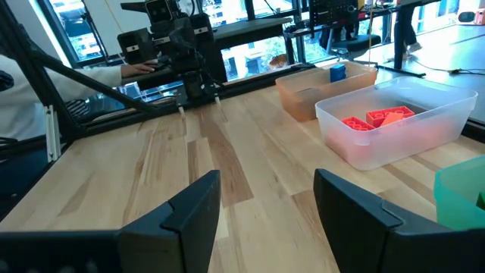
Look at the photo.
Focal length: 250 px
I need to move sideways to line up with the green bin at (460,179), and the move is 7.0 inches to the right.
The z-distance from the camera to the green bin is 8.5 inches.
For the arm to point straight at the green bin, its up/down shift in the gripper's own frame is 2.2 inches down.
